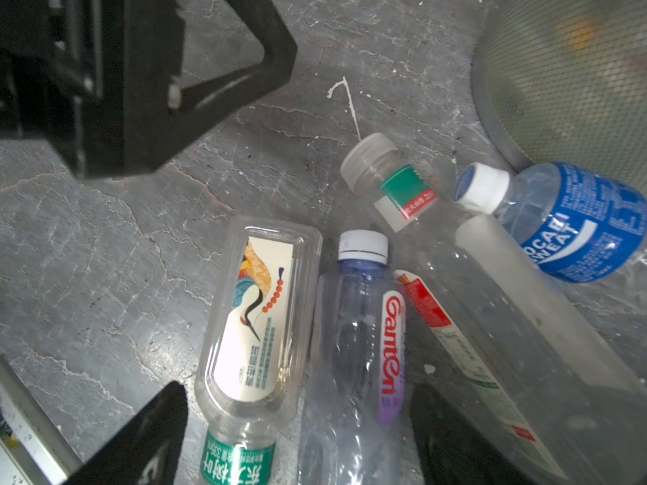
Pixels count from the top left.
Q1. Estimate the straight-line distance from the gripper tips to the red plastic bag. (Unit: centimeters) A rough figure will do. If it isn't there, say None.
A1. None

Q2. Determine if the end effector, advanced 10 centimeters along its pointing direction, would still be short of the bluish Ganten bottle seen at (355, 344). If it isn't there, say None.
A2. no

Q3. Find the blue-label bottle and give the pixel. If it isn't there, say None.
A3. (576, 226)

